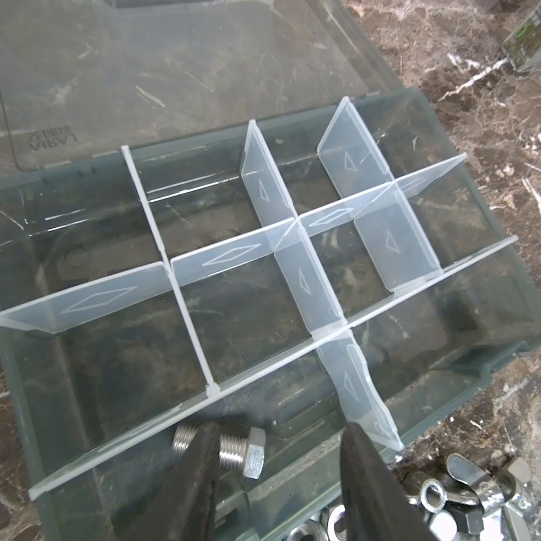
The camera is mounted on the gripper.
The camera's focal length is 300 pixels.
Query: Is the grey organizer box at pixel (281, 278) more than 6.9 cm from the gripper's fingertips in a straight line?
Result: yep
Query: Which way in the image, up or down, should the robot move the silver screw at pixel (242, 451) to put it at the grey organizer box at pixel (281, 278)?
Result: up
Query: do the fingertips overshoot the silver screw when the gripper goes 9 cm forward?
Result: yep
Query: As pictured, are the gripper fingers to the right or the left of the silver screw?
Result: right
